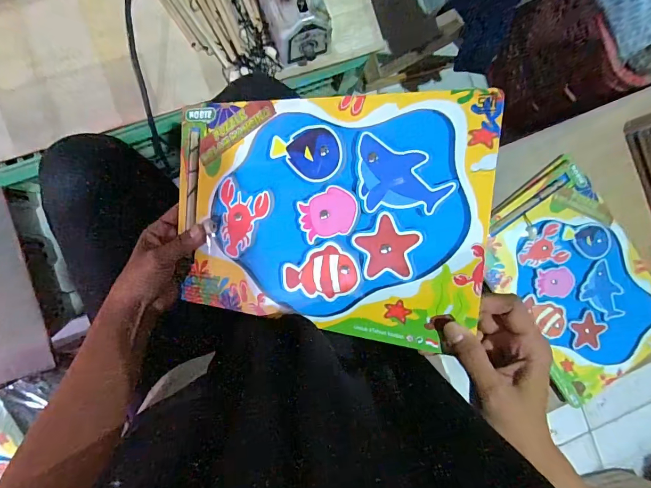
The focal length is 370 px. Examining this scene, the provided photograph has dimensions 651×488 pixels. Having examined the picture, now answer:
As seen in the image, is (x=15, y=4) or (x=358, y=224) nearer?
(x=358, y=224)

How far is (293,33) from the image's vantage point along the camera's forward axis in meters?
0.467

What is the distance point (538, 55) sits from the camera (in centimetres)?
74.4

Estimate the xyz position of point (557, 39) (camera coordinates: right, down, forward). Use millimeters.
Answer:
(437, -385, 695)

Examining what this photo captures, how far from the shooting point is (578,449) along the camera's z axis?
0.979 m

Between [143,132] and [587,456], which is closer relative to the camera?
[143,132]

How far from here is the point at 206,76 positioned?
520 mm

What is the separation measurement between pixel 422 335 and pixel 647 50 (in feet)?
2.126

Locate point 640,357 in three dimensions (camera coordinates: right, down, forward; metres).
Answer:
(0.465, 0.168, 0.545)

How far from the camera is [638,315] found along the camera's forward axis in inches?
21.53

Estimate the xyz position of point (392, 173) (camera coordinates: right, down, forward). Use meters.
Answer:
(0.055, -0.058, 0.306)

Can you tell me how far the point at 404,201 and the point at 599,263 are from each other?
0.417 m

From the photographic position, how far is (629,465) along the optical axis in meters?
0.970

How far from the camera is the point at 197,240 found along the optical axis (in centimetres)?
37.1

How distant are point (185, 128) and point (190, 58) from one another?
194mm

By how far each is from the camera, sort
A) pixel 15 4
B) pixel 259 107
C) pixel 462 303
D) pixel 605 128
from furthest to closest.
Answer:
pixel 605 128
pixel 15 4
pixel 259 107
pixel 462 303

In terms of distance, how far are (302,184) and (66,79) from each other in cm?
40.5

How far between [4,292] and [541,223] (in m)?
0.829

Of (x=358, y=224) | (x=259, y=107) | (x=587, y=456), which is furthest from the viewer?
(x=587, y=456)

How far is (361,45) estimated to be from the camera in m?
0.536

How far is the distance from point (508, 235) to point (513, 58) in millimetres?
503

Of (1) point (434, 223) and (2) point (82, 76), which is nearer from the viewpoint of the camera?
(1) point (434, 223)

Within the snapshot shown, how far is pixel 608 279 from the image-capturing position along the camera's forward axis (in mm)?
541
